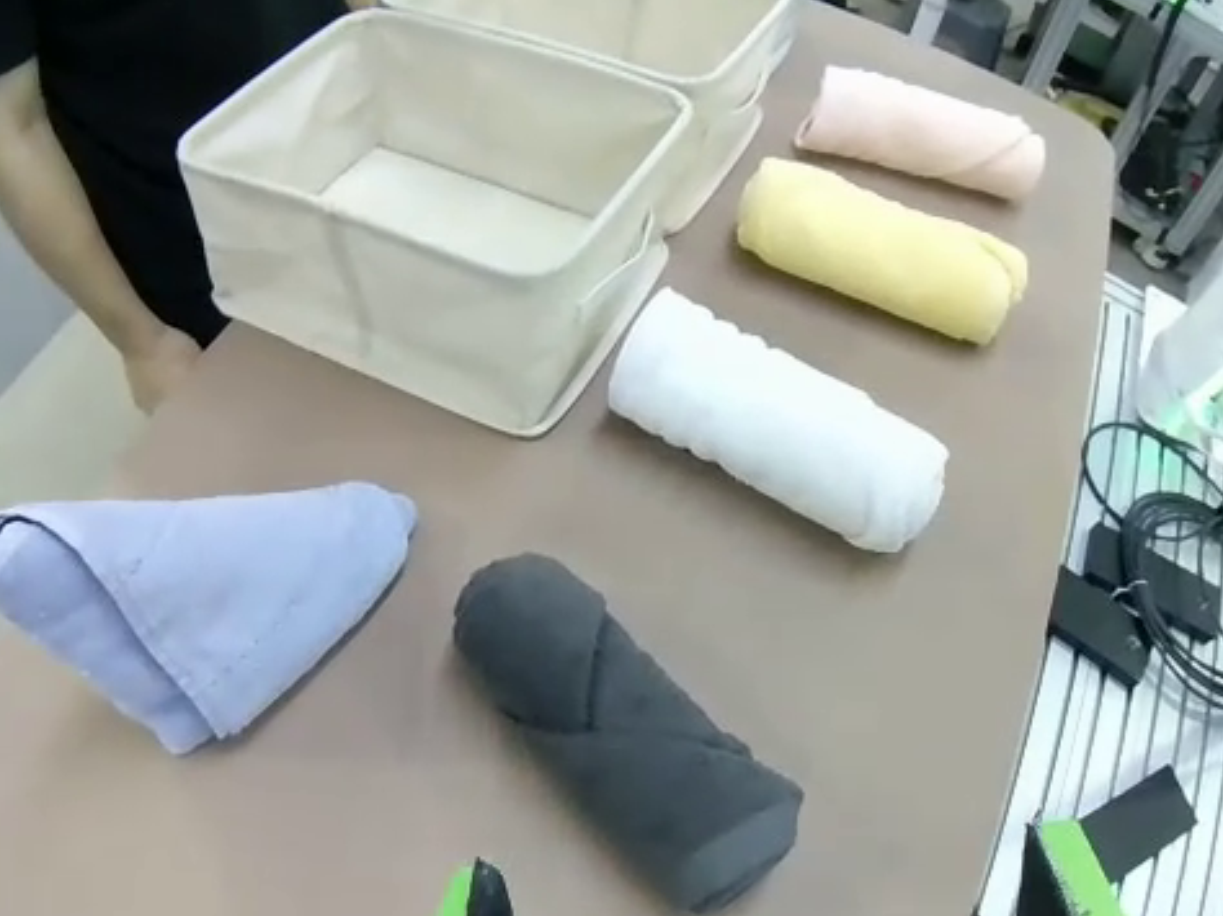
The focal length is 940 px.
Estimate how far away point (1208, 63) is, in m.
1.961
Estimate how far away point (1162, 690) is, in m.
0.755
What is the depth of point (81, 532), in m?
0.333
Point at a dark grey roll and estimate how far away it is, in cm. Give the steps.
Location: (623, 728)
Endpoints: (468, 581), (764, 876)
Apparent size = √((764 - 468)² + (876 - 581)²) = 418 px
Real size ≈ 20.8 cm
Depth = focal length · real size / apparent size = 940 · 20.8 / 418 = 46.8 cm
